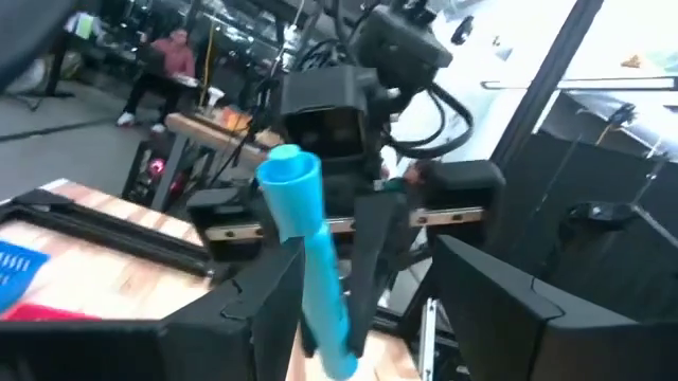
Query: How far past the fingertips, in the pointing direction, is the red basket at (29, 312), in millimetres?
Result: 183 millimetres
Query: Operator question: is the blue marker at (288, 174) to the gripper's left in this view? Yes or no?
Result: yes
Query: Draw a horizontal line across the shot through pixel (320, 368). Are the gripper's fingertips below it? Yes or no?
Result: no
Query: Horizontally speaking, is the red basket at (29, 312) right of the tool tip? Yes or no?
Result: no
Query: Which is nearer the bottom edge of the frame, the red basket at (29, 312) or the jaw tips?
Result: the red basket at (29, 312)
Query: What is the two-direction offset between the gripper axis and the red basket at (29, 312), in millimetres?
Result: left by 325 millimetres / down by 174 millimetres
